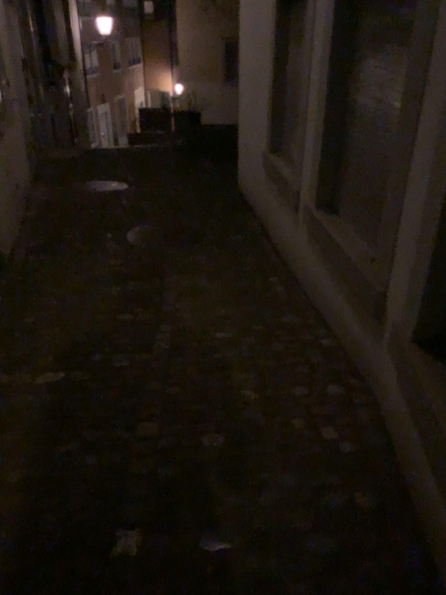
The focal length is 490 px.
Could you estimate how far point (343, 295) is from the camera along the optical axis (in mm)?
2553

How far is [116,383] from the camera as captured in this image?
230 cm

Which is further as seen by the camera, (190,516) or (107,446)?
(107,446)

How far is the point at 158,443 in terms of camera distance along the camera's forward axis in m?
1.92

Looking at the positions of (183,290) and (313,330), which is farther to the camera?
(183,290)

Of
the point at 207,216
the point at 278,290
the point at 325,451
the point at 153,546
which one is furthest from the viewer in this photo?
the point at 207,216

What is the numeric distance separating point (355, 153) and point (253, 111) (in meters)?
2.08

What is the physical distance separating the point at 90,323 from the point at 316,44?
205 centimetres

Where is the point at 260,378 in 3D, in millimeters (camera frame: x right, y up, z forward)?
(181, -416, 2316)

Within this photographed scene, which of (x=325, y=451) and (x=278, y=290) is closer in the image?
(x=325, y=451)

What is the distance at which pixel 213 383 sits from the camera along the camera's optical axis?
7.52 ft

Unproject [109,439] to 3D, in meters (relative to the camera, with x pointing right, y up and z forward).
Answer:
(-0.45, -0.59, 1.94)

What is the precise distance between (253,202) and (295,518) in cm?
362

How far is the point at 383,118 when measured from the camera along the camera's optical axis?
2.16 metres

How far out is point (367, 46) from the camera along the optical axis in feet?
7.46

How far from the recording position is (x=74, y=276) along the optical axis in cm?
350

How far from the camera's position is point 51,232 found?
14.7 feet

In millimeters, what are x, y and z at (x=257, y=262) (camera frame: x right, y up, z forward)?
(274, 217, 3738)

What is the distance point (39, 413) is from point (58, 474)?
397 mm

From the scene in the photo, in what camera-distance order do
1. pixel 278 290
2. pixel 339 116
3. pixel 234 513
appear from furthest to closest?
1. pixel 278 290
2. pixel 339 116
3. pixel 234 513

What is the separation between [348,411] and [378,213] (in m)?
0.89

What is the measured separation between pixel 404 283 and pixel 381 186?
1.96 feet

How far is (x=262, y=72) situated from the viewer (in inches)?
163
